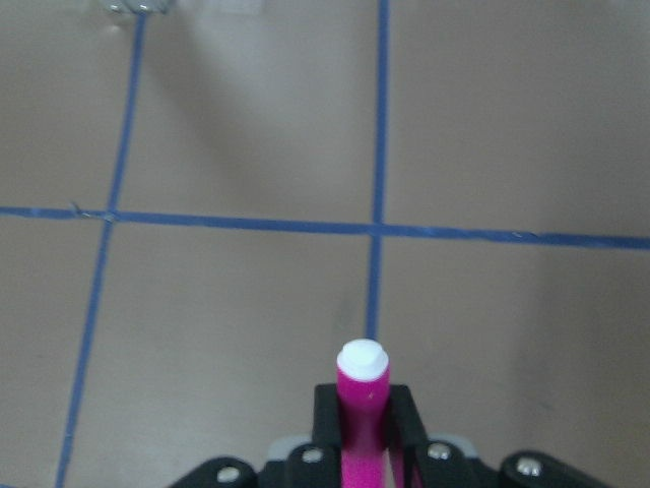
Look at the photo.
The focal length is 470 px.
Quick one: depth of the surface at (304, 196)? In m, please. ~0.427 m
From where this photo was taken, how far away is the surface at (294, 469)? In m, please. ~0.108 m
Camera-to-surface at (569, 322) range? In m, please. ~0.366 m
